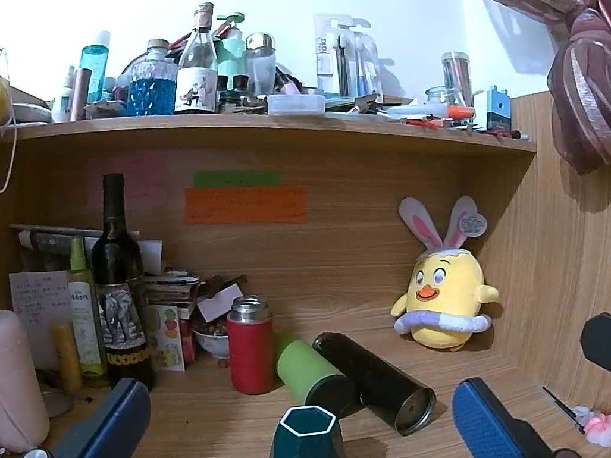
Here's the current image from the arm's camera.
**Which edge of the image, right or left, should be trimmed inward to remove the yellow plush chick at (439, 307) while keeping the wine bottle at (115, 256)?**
right

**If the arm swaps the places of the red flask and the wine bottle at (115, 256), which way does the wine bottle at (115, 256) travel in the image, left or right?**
right

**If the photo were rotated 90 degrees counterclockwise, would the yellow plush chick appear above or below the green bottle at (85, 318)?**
above

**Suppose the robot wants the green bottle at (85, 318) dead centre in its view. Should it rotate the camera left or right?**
left

